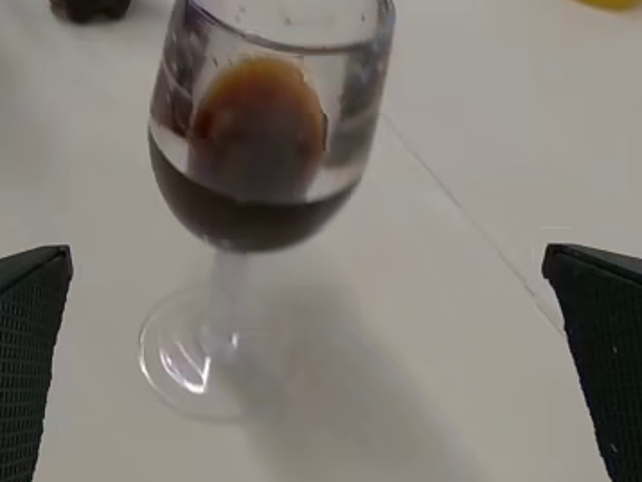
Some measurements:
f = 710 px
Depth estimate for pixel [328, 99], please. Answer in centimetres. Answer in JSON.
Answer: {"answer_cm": 18.9}
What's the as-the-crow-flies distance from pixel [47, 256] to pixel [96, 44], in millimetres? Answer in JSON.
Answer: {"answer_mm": 385}
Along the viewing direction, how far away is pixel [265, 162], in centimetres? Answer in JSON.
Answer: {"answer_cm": 19.7}
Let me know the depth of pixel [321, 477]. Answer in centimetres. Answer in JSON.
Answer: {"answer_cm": 29.0}
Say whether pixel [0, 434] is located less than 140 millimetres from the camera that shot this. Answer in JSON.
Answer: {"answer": true}
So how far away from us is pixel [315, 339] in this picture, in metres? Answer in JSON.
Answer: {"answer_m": 0.332}
